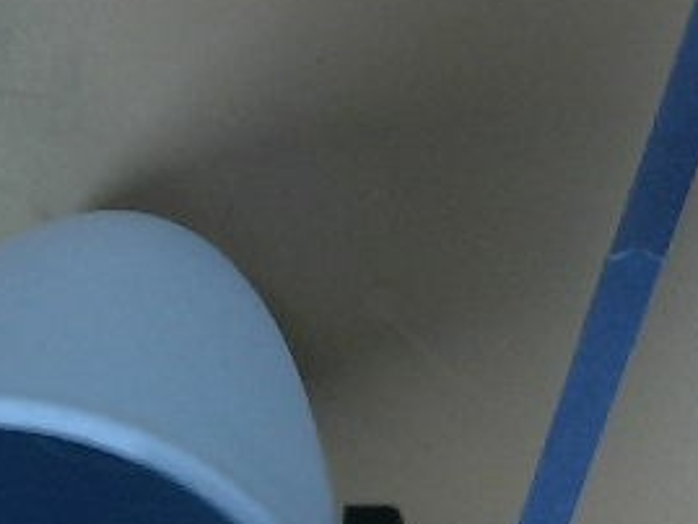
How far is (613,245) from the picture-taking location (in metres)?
0.227

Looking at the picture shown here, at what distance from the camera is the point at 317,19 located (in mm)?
211

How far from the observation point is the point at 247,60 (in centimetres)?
21.4

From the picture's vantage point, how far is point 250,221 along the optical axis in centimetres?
22.5

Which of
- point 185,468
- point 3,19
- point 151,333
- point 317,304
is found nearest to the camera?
point 185,468

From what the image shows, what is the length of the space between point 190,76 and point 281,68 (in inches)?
0.65

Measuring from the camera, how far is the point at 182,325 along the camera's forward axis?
163 millimetres

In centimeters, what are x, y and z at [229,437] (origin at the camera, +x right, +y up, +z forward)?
(-1.3, -1.9, 13.3)

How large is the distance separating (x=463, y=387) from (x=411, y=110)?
56 mm

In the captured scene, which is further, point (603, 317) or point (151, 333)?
point (603, 317)

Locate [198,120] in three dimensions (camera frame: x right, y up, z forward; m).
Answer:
(-0.027, 0.026, 0.218)

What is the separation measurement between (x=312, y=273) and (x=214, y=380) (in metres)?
0.082

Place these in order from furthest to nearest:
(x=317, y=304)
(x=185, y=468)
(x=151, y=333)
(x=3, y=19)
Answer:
(x=317, y=304) > (x=3, y=19) > (x=151, y=333) > (x=185, y=468)

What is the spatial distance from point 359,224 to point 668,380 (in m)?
0.066

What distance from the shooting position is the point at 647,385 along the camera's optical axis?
237 mm

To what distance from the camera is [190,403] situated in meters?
0.135

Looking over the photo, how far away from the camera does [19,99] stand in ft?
0.710

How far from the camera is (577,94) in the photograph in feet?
0.709

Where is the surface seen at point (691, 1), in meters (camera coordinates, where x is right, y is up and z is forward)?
(0.059, 0.045, 0.210)

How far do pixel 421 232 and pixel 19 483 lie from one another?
0.085 m

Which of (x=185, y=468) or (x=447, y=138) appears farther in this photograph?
(x=447, y=138)

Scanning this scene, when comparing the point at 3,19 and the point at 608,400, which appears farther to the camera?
the point at 608,400

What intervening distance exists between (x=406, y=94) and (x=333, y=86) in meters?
0.013
